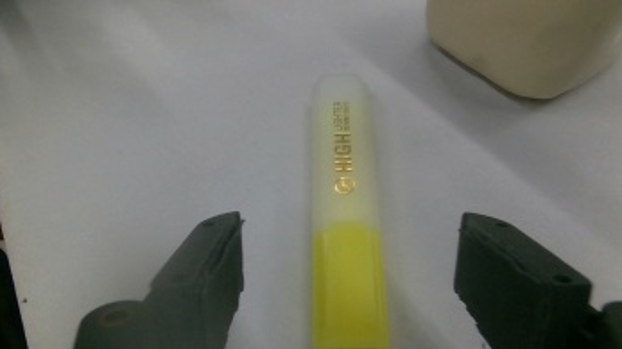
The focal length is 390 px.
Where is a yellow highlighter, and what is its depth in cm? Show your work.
Position in the image: (348, 215)
Opposite edges: (312, 215), (379, 215)
Apparent span = 379 − 312 = 67 px
Actual span ≈ 2.4 cm
Distance from the camera = focal length × actual span / apparent span = 390 × 2.4 / 67 = 14.0 cm
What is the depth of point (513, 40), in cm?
15.6
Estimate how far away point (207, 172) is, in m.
0.17
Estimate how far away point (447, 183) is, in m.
0.16
